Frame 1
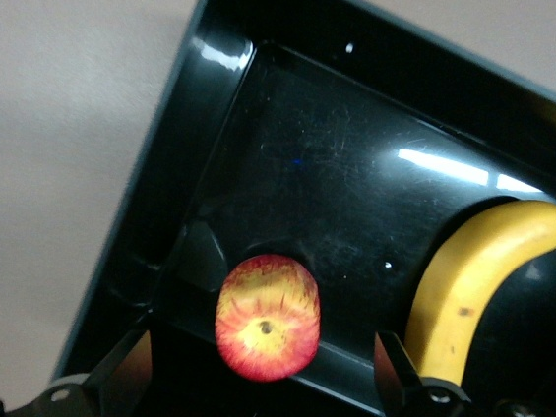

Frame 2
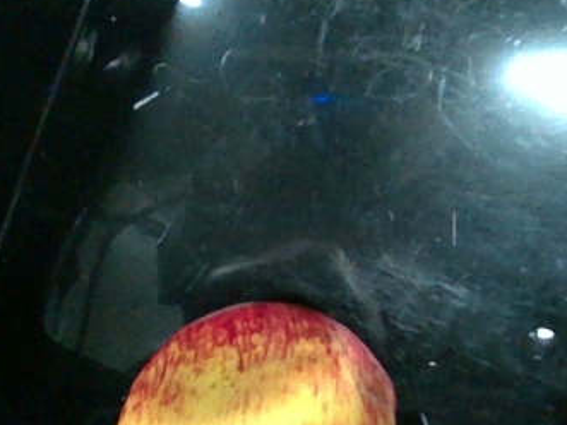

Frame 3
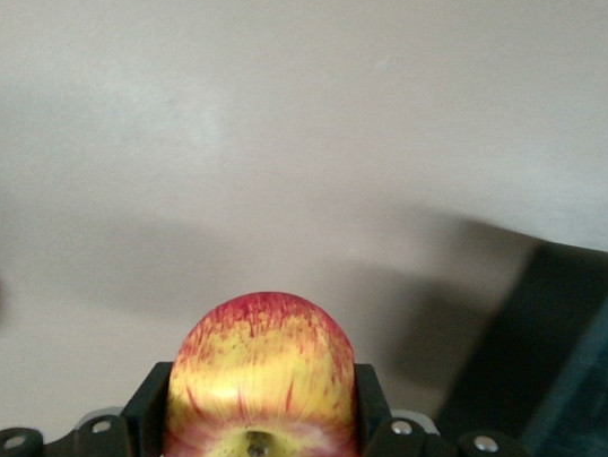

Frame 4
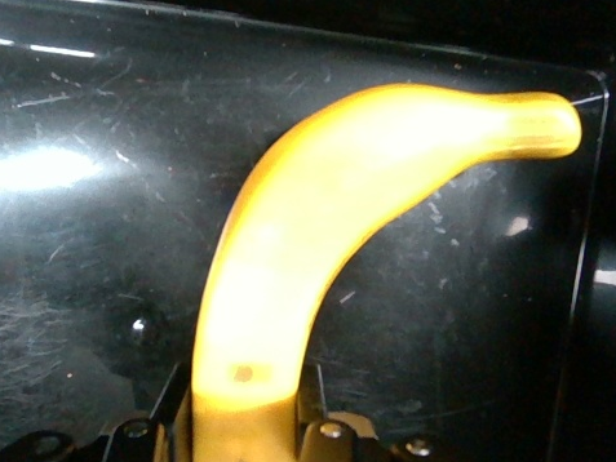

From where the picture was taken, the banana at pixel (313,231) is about 12.8 cm away.
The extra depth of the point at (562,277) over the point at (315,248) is 5.5 cm.
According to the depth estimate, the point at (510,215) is 18.0 cm from the camera.
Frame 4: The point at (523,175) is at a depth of 17.9 cm.
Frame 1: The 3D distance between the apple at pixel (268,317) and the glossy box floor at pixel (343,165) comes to 11.8 cm.
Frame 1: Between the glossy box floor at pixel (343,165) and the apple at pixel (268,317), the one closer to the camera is the apple.
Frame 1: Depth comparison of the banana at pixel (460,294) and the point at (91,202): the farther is the point at (91,202).
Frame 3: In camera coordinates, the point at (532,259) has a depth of 29.9 cm.
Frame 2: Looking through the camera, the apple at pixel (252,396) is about 13.5 cm away.
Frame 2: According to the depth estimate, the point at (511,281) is 17.8 cm from the camera.
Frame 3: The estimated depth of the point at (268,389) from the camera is 12.5 cm.
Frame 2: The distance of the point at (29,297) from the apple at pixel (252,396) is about 8.7 cm.
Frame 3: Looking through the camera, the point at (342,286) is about 31.0 cm away.
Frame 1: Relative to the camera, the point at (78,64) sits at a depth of 27.3 cm.
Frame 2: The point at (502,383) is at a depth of 18.4 cm.
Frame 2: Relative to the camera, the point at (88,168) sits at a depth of 18.1 cm.
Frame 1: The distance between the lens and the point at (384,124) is 26.4 cm.
